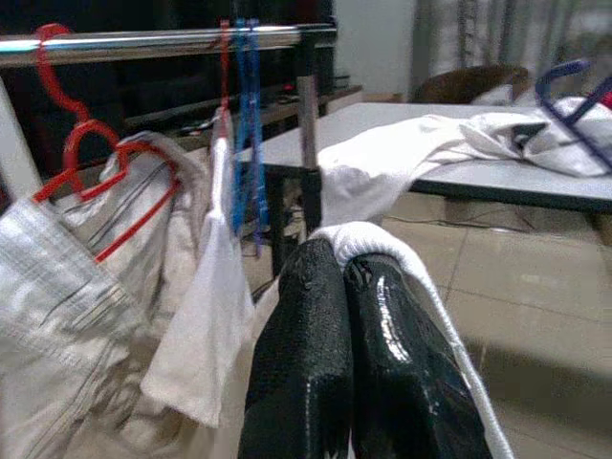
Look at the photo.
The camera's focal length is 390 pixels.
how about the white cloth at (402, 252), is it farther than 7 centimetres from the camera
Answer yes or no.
yes
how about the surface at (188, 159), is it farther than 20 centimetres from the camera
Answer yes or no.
yes
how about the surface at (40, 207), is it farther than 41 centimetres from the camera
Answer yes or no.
no
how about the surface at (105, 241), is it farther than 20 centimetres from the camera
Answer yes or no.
yes
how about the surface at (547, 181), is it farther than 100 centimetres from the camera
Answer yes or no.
no
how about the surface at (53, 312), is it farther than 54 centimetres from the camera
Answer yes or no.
no
